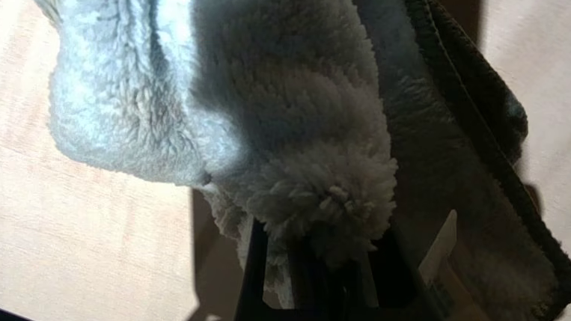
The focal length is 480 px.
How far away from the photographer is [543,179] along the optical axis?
0.551 ft

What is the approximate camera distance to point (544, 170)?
167mm

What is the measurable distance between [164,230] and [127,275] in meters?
0.026

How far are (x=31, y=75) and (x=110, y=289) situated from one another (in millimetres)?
87

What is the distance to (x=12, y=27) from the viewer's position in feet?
0.533

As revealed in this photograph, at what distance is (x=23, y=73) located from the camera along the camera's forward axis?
16.7cm

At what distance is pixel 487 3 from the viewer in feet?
0.499

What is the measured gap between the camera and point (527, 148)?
0.553ft

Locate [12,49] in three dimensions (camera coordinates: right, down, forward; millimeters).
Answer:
(-94, -38, 165)

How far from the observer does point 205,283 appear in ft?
0.617

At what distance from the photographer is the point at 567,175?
16.7 cm

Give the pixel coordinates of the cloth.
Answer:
[218, 60]

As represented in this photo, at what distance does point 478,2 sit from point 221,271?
130 mm

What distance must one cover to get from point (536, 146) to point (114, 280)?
16.4 cm

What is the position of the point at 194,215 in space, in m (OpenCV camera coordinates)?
(-0.034, 0.020, 0.179)
